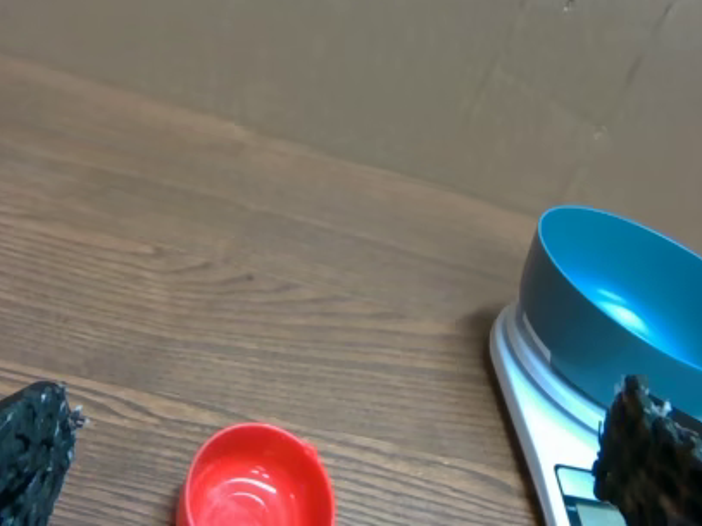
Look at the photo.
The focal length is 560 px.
With depth held fixed, what translation aligns the gripper with the white scale at pixel [557, 416] (m)? A rough figure will do.
right by 0.13m / down by 0.18m
Estimate the distance between the fingertips and the bowl at pixel [633, 307]. Give it in m. A rough figure will do.
~0.40m
Work out how far the white scale at pixel [557, 416] is from the camera's viewpoint. Give it in m. A rough figure will do.
~0.34m
